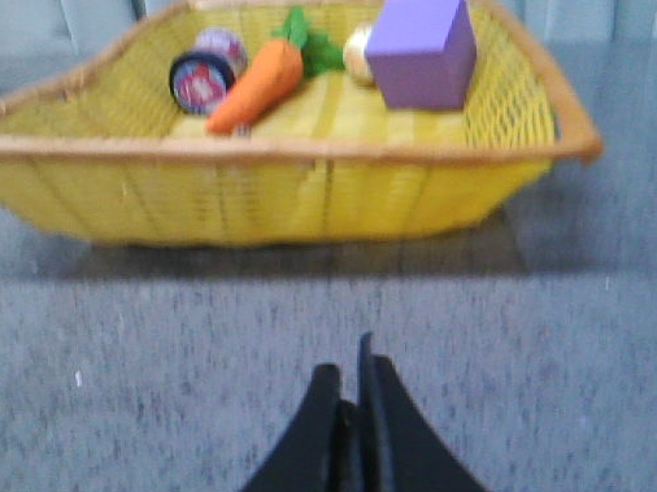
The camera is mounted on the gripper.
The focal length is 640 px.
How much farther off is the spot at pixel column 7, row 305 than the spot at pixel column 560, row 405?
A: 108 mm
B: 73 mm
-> B
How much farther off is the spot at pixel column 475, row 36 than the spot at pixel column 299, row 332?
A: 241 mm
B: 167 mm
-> A
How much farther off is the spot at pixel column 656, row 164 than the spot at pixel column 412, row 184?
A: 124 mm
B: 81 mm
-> A
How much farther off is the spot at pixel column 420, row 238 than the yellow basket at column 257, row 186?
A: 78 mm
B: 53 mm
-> B
